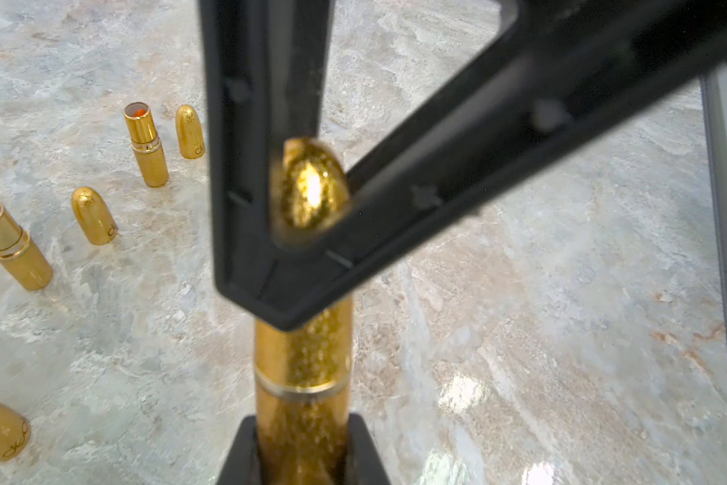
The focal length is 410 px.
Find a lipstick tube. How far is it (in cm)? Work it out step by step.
Position in the image: (137, 113)
Edge pixels: (132, 103), (160, 186)
Size in the image = sqrt((160 - 132)^2 + (186 - 103)^2) = 88 px
Physical size: about 6.0 cm
Distance from the camera = focal length * physical size / size in the image = 410 * 6.0 / 88 = 28.0 cm
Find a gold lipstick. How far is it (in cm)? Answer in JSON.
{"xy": [17, 253], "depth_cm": 22.1}
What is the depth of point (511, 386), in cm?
22.5
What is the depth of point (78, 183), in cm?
29.8
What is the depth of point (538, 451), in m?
0.21
